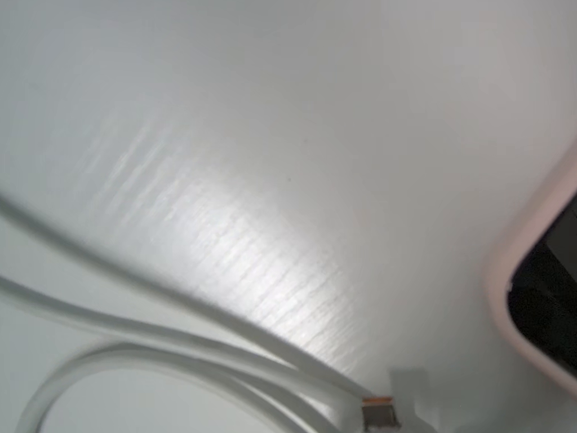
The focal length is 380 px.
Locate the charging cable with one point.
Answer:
[111, 323]

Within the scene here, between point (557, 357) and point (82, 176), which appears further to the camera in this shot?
point (82, 176)

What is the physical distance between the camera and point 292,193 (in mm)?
89

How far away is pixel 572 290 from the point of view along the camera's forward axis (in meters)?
0.063

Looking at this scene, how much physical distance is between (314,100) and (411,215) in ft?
0.101

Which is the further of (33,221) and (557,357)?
(33,221)

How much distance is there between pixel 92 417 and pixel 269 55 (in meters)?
0.106

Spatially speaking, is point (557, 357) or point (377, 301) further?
point (377, 301)

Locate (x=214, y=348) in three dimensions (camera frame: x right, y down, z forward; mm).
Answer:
(-18, 32, 102)

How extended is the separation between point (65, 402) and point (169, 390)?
3.3cm

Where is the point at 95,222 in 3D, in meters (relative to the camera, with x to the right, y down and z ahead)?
(-0.045, 0.002, 0.107)

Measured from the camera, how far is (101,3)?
0.095 m

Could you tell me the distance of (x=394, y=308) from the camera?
8.5 cm

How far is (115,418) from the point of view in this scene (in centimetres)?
11.9

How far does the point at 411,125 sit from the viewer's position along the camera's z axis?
7.7 centimetres

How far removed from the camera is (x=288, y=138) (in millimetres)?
87

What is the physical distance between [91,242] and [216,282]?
33 millimetres

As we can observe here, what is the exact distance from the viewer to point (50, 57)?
0.102 metres
